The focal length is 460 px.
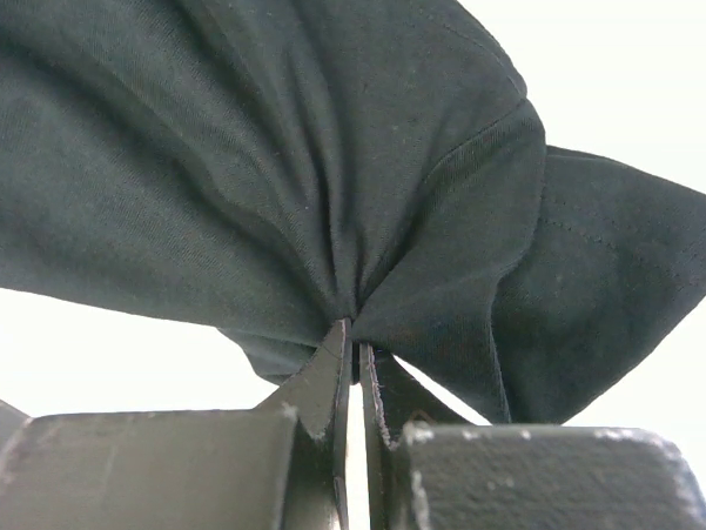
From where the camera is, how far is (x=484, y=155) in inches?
5.68

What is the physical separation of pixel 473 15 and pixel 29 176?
0.17 metres

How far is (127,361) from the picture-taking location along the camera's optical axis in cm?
25.9

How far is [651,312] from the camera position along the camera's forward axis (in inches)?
6.07

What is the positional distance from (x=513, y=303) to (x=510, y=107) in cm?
6.3

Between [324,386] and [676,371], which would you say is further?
[676,371]

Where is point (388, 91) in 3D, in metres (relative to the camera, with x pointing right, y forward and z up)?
(0.011, 0.143, 0.053)

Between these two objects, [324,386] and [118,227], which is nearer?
[324,386]

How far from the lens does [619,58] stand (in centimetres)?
14.0

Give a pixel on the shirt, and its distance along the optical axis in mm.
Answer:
[269, 163], 155 mm

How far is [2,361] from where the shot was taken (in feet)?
0.91

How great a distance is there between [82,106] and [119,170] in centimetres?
2.5

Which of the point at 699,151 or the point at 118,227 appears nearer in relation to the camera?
the point at 699,151

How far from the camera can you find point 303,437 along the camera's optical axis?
4.1 centimetres

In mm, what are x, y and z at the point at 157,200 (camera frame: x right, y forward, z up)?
(-71, 168, 23)

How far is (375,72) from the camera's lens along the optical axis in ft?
0.46

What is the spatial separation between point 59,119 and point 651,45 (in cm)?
19.8

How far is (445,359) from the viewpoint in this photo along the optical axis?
5.62 inches
